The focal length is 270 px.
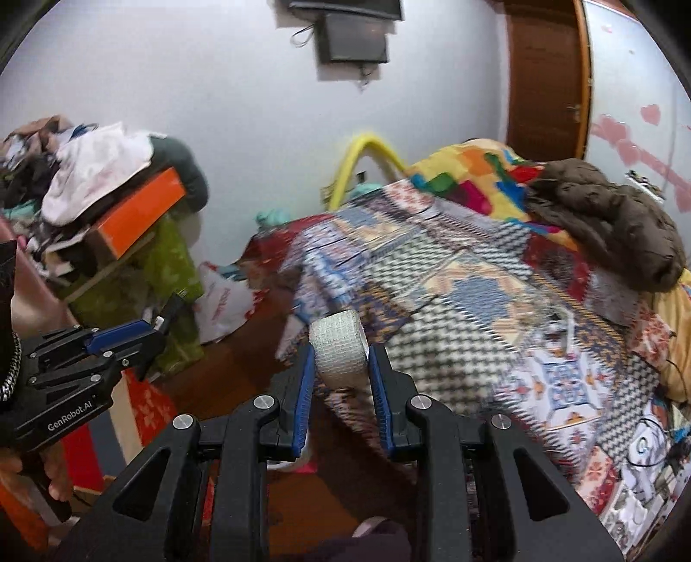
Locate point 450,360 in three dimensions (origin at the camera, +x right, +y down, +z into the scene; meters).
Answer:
(0.176, 0.116, 0.374)

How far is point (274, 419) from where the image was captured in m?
0.074

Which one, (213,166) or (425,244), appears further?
(213,166)

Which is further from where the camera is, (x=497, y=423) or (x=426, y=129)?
(x=426, y=129)

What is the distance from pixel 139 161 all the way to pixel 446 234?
0.834 metres

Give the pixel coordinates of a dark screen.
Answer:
(352, 38)

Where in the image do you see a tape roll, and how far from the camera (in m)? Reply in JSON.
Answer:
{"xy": [338, 352], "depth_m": 0.118}

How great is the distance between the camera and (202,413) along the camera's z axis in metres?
0.794

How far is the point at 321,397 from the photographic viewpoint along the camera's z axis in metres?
0.509

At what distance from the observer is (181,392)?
0.854m

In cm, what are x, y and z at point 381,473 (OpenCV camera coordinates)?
(12.7, 53.6, 61.9)

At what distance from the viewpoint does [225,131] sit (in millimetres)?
925

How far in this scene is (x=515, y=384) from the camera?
0.316m

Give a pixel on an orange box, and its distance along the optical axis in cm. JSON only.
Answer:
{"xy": [138, 212], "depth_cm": 48.2}

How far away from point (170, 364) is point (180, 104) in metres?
1.041

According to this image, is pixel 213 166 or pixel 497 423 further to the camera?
pixel 213 166

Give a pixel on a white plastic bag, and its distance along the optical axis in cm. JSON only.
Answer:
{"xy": [224, 303], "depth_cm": 99.3}

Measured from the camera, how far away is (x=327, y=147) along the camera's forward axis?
1260 mm

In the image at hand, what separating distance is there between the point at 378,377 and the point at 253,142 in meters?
1.217

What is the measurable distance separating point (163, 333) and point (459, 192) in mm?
862

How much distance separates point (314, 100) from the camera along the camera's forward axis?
1065 mm
